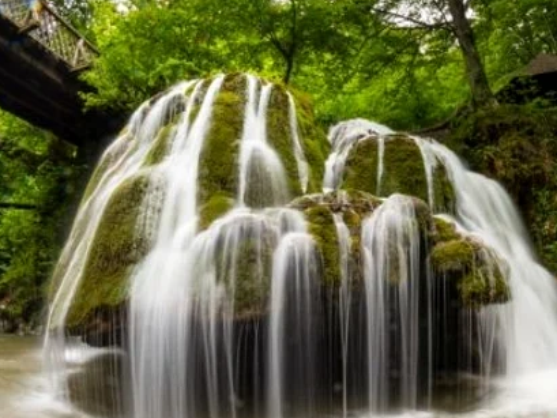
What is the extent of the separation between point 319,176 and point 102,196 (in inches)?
130

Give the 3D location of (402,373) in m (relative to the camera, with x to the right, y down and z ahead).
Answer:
(1.43, 1.90, 7.01)

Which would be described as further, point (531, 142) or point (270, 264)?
point (531, 142)

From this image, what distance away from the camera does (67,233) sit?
1687 cm

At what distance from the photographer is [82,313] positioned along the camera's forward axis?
280 inches

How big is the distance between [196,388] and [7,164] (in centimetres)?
1538

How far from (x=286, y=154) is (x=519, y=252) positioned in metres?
4.37

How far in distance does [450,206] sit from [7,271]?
13.2 m

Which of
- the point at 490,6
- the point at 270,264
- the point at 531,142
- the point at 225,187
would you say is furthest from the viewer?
the point at 490,6

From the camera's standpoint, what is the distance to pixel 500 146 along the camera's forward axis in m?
11.9

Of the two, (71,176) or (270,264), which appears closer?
(270,264)

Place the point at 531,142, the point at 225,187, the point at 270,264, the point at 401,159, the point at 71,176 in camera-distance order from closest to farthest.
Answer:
the point at 270,264 < the point at 225,187 < the point at 401,159 < the point at 531,142 < the point at 71,176

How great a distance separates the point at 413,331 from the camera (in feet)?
22.7

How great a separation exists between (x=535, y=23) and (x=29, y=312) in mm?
14089

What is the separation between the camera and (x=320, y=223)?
6.81 metres

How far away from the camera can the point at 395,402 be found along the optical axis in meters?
6.91

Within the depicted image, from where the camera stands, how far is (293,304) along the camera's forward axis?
6.49 meters

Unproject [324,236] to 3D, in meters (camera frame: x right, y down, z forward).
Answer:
(0.51, 0.30, 6.69)

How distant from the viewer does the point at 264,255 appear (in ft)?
21.5

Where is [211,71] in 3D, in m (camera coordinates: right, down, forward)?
(-1.49, -3.13, 14.39)

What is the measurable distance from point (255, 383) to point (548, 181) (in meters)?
7.57

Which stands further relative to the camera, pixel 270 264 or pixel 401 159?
pixel 401 159

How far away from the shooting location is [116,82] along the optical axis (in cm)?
1448
